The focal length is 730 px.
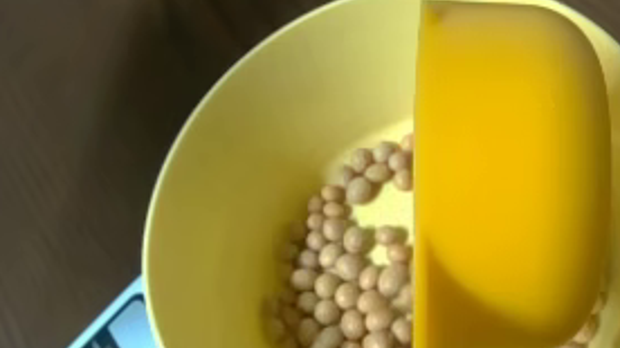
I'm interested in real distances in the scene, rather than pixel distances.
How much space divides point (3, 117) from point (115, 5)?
0.241 ft

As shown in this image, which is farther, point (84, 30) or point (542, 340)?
point (84, 30)

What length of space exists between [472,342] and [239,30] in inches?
9.82

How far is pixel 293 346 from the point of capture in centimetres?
18.9

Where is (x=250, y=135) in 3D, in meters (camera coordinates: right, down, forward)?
(-0.015, -0.009, 0.198)

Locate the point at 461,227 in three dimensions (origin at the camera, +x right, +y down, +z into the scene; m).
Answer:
(0.022, 0.008, 0.101)

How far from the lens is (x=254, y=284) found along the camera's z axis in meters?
0.194

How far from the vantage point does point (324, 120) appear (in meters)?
0.206

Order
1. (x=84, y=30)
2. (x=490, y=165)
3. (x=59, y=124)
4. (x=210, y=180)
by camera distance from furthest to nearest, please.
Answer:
(x=84, y=30), (x=59, y=124), (x=210, y=180), (x=490, y=165)

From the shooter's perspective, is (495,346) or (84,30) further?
(84,30)

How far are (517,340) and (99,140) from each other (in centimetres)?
25.7

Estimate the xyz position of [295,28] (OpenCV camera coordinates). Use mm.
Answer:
(-3, -37, 194)

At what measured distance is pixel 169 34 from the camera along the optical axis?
1.137ft

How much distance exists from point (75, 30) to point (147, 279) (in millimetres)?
234

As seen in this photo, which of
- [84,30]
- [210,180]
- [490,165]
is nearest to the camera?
[490,165]

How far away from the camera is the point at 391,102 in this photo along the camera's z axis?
0.676 feet

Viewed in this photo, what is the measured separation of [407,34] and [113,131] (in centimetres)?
17.4

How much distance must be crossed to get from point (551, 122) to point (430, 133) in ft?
0.058

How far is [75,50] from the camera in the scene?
36.6cm

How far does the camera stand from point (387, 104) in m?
0.206

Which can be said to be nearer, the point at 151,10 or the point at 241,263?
the point at 241,263

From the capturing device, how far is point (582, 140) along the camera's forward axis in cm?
10.3

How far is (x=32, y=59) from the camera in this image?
0.374 metres
